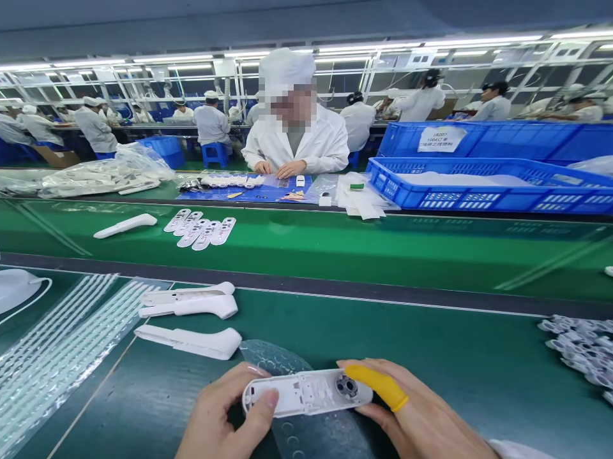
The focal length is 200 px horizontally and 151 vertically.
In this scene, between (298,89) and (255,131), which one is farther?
(255,131)

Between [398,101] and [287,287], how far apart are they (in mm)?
3299

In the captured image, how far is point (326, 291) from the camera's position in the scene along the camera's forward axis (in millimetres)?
346

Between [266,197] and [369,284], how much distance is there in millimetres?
462

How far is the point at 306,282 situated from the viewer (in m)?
0.36

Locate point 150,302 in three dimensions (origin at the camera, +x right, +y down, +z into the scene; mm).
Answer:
(-252, 158, 280)

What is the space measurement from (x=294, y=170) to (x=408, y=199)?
461 millimetres

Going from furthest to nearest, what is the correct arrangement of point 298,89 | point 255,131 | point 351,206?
point 255,131 → point 298,89 → point 351,206

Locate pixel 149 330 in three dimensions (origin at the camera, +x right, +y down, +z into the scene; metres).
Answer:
(-0.215, 0.186, 0.239)

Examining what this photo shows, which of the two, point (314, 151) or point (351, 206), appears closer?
point (351, 206)

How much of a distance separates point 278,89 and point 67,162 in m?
4.47

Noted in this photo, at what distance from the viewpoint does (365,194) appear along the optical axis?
28.28 inches

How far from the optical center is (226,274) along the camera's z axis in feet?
1.17

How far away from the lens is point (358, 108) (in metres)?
2.52

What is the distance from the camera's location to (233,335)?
248 mm

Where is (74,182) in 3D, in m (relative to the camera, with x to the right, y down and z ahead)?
(-0.792, -0.214, 0.535)

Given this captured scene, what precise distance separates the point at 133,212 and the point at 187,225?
0.50m

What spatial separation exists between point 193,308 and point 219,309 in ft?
0.13

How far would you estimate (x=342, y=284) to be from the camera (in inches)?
14.37

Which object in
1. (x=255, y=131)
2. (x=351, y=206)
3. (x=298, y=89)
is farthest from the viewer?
(x=255, y=131)

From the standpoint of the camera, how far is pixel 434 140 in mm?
1535

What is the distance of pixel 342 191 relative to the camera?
741 mm
